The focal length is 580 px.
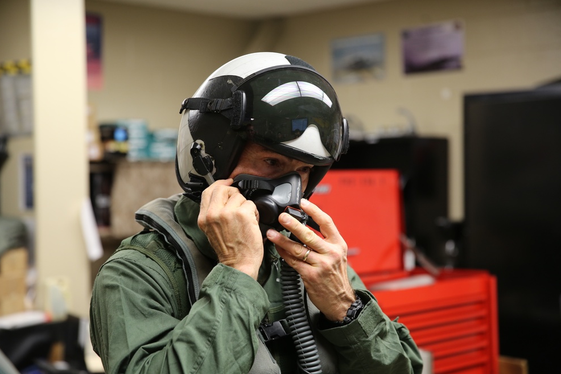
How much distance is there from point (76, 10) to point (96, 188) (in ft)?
6.93

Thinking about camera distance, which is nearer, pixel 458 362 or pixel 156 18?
pixel 458 362

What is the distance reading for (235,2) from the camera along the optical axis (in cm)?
602

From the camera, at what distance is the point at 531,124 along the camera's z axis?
3.30 metres

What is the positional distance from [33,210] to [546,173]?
9.94 feet

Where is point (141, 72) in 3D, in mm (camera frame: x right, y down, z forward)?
(-1500, -1233, 6290)

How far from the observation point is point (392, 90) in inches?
241

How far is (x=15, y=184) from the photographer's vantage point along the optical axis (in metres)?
3.75

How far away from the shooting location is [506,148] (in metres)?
3.42

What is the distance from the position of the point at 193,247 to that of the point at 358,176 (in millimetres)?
1300

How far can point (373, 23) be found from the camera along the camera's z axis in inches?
244

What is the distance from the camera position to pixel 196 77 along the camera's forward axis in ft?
21.9

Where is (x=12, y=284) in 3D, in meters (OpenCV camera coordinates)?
(-1.61, 0.58, 3.50)

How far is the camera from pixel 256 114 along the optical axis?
1.16m

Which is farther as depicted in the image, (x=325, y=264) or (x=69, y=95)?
(x=69, y=95)

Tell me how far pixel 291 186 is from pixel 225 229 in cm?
18

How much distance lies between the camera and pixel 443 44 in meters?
5.73

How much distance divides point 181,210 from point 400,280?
56.2 inches

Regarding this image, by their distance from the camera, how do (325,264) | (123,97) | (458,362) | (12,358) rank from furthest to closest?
(123,97) > (12,358) > (458,362) > (325,264)

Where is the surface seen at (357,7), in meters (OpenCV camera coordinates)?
(0.83, -1.94, 6.31)

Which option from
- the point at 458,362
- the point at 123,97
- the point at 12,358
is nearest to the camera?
the point at 458,362

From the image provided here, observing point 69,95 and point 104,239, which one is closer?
point 69,95

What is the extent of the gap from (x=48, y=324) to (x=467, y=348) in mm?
2253
